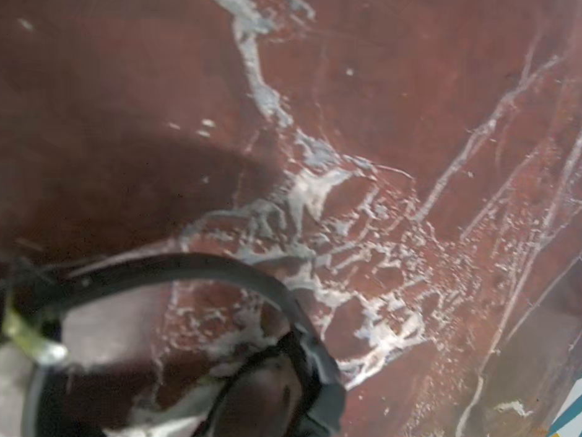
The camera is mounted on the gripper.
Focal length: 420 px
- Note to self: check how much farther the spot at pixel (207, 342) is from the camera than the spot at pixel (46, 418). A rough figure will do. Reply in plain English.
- It's 4 centimetres deeper.
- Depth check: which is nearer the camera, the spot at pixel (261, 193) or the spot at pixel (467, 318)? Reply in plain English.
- Going with the spot at pixel (261, 193).
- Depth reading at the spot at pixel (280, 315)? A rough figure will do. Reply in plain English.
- Close to 16 centimetres.
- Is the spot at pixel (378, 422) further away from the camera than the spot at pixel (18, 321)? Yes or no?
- yes
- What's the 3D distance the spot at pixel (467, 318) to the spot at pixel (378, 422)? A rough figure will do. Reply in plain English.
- ~8 centimetres
